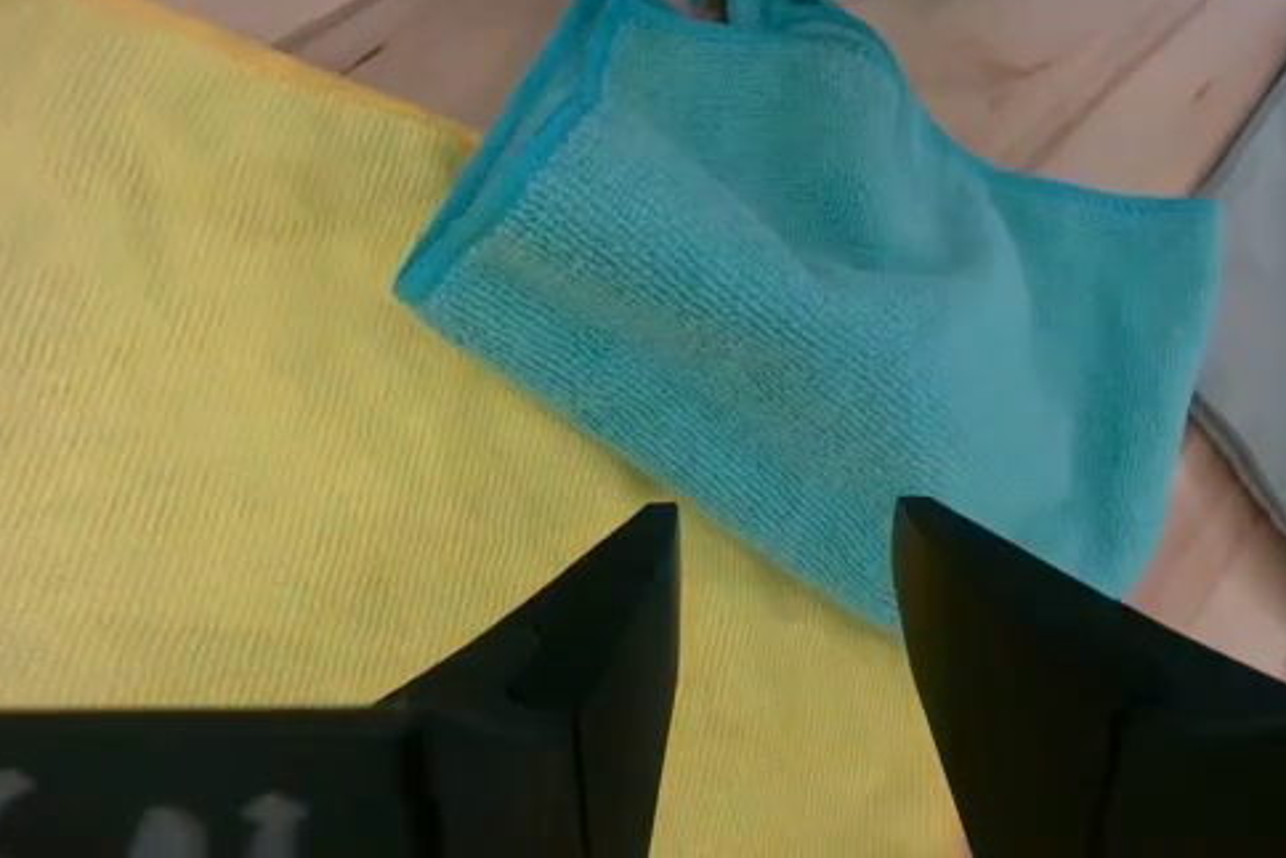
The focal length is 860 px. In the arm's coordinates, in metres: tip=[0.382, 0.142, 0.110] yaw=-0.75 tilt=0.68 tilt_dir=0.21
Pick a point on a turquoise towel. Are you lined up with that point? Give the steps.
Turquoise towel: at (846, 317)
Where the gripper would land if lowered straight down: (552, 548)
Error right in the image ≈ 0.054 m
Error up in the image ≈ 0.052 m
Image right, in the arm's axes = (cos(yaw), sin(yaw)) = (cos(-0.75), sin(-0.75)) = (0.732, -0.682)
Image up, in the arm's axes = (-sin(yaw), cos(yaw)) = (0.682, 0.732)
Move = error right × image right + error up × image up = 0.054 × (0.732, -0.682) + 0.052 × (0.682, 0.732) = (0.075, 0.001) m
Target = tip + move = (0.382, 0.142) + (0.075, 0.001) = (0.457, 0.143) m
Length of the move = √(0.075² + 0.001²) = 0.075 m
Lined up (within 0.02 m)? 0.075 ≥ 0.02, so no
